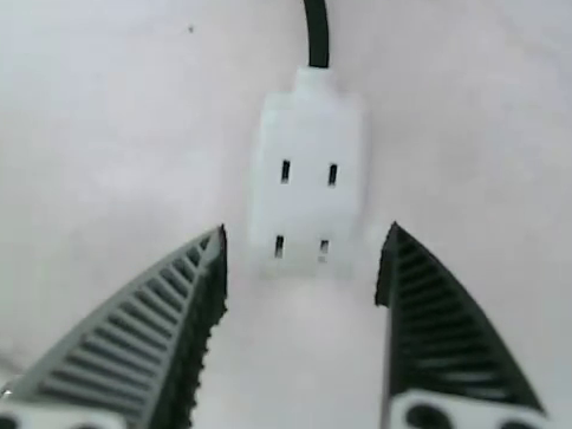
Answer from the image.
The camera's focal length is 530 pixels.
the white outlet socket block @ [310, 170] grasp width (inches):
1.3
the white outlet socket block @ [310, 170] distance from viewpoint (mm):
157
